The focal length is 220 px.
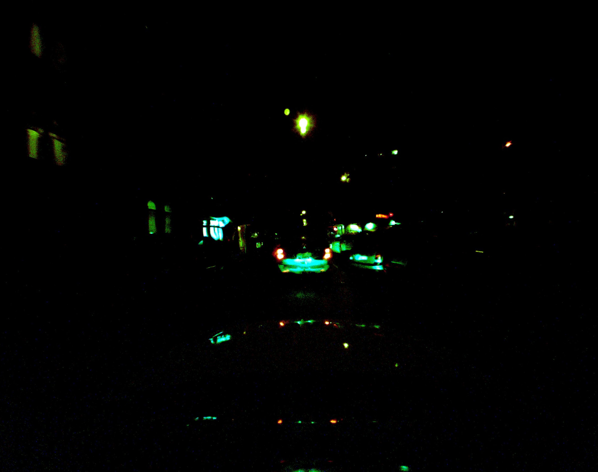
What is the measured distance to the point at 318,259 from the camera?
7.56 m

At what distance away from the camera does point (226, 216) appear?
2312cm

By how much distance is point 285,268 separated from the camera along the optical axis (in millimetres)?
7508

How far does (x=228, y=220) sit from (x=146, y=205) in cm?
973

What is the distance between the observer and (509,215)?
13611 millimetres

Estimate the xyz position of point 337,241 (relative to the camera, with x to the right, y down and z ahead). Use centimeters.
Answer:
(258, 50, 1658)

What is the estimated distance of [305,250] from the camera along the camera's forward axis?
7.59m

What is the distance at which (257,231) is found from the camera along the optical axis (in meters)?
52.5

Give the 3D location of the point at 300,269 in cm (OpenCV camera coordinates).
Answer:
(-7, 117, 749)

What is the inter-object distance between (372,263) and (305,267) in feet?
7.55

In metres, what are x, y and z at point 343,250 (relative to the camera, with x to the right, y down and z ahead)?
(2.50, 0.99, 13.89)

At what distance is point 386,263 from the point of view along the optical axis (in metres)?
5.93

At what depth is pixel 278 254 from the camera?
25.2ft

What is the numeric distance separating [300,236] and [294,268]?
3.60ft

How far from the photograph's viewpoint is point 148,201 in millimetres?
11557
